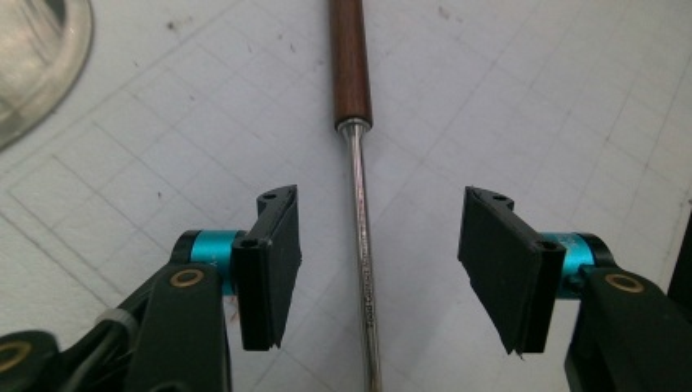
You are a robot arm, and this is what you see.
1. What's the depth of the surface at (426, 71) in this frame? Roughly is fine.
0.18 m
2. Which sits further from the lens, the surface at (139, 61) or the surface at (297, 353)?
The surface at (139, 61)
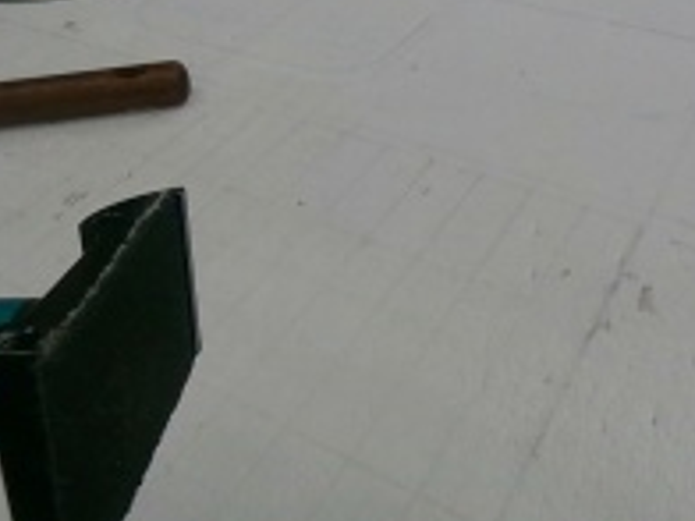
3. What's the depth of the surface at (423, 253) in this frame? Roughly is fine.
0.25 m
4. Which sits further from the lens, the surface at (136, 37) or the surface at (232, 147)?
The surface at (136, 37)
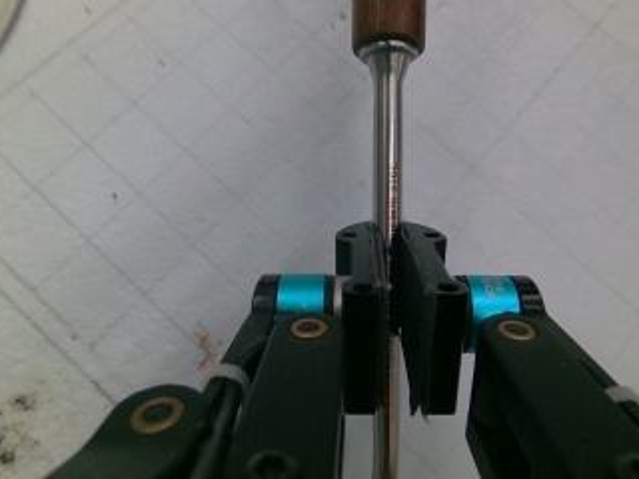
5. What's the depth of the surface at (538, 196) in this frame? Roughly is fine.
0.14 m
